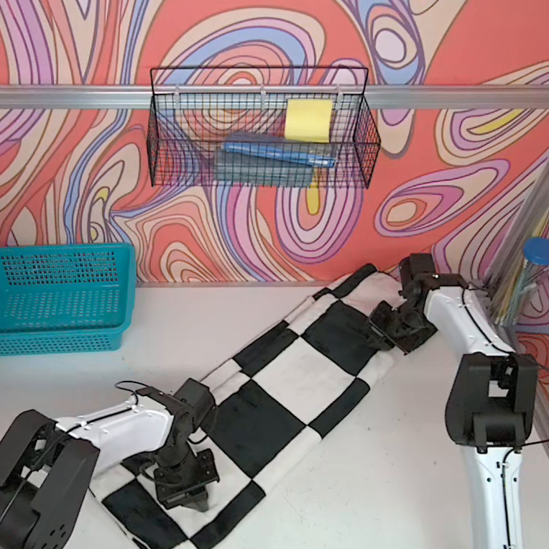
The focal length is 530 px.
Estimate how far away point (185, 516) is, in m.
0.87
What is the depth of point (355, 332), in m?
1.11
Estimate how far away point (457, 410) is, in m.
0.71
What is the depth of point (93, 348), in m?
1.08
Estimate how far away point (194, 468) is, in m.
0.80
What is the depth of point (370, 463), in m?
0.95
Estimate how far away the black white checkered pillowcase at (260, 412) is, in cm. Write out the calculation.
Edges: (224, 367), (295, 456)
Physical size ≈ 23.0 cm
Apparent size = √((295 - 224)² + (456 - 367)²) = 114 px
Depth = focal length × physical size / apparent size = 530 × 23.0 / 114 = 106.9 cm
